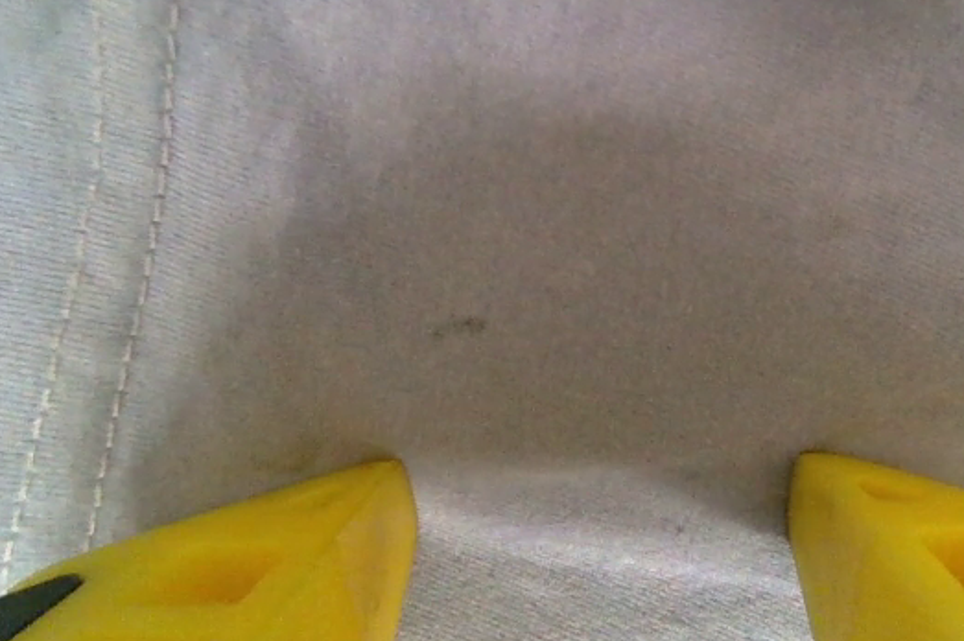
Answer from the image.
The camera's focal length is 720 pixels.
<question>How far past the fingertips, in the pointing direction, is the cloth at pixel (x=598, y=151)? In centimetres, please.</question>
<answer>1.3 centimetres</answer>
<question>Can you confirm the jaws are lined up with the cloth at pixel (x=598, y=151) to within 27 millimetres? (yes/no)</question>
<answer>No</answer>
